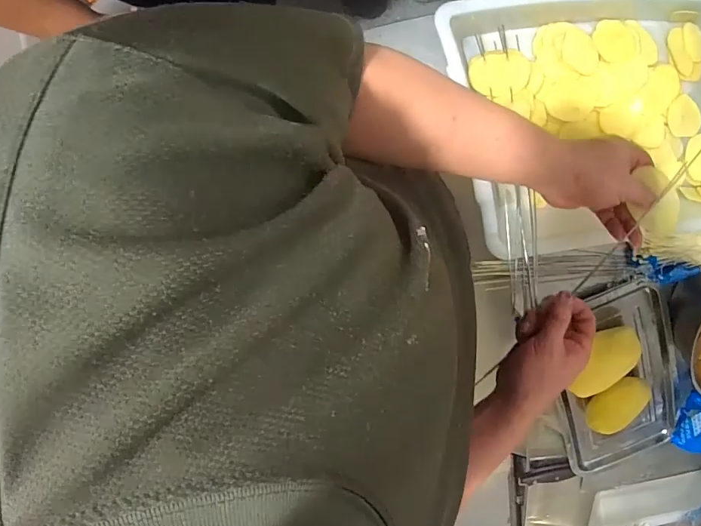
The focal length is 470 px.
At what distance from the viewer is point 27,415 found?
81 mm

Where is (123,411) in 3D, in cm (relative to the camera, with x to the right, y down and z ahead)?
(-5.1, 3.4, 9.3)

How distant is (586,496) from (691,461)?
0.226m

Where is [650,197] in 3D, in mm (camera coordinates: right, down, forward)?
(285, -69, 369)

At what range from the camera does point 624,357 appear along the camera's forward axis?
1.808ft

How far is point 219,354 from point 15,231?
58mm

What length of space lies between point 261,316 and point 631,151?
40.5 centimetres

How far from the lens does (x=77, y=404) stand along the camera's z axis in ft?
0.298

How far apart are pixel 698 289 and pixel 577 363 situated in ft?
1.079

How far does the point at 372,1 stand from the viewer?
1.208m

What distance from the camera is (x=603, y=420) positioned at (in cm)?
61.4

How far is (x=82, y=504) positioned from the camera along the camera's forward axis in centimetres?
8.5

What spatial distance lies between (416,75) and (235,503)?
0.302 m

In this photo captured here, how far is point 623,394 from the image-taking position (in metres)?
0.604

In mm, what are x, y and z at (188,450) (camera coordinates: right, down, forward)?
(-39, 46, 103)

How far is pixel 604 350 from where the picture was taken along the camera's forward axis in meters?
0.562

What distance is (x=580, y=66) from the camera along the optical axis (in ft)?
1.581
